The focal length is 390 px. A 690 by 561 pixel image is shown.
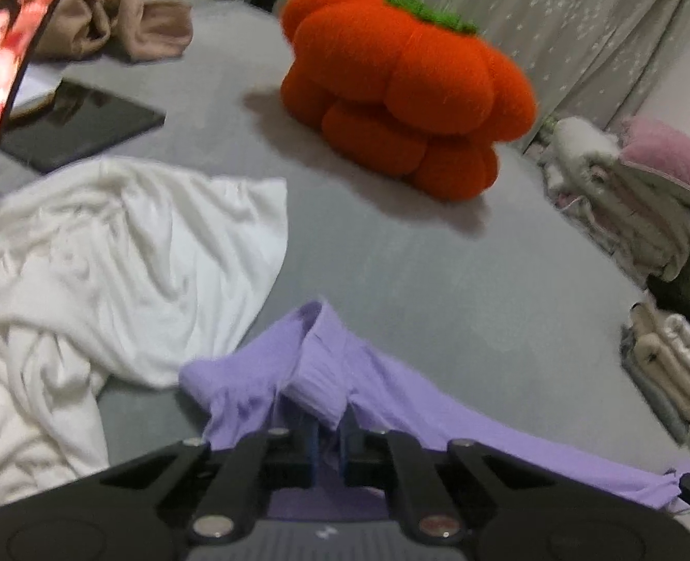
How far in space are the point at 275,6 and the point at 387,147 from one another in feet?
7.285

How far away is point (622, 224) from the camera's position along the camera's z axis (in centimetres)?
86.9

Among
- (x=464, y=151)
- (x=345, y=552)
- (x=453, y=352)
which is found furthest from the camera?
(x=464, y=151)

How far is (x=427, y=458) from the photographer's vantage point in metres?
0.085

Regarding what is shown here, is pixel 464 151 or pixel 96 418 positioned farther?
pixel 464 151

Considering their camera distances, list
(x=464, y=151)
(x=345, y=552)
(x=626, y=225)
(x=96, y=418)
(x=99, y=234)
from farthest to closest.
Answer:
(x=626, y=225) > (x=464, y=151) > (x=99, y=234) > (x=96, y=418) > (x=345, y=552)

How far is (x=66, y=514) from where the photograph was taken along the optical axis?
0.150 feet

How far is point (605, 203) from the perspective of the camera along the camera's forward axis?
856mm

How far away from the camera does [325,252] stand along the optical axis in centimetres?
30.5

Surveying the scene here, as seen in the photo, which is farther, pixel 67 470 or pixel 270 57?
pixel 270 57

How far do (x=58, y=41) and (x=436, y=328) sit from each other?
59.3cm

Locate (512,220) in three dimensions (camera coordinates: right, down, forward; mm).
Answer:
(289, -109, 621)

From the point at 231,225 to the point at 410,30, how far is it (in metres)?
0.292

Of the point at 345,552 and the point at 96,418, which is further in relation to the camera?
the point at 96,418

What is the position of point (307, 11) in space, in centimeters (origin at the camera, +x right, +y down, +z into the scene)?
(-3.9, -31.9, 37.4)

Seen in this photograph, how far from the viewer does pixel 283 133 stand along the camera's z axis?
0.443 meters

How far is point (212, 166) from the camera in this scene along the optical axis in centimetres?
32.6

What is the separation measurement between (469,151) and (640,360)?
0.391 metres

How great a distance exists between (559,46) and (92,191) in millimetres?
2409

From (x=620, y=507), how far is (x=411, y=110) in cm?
39.8

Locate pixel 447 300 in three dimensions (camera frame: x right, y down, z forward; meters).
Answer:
(0.092, 0.017, 0.339)

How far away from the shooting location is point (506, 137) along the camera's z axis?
0.430 metres

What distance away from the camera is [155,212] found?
0.708ft
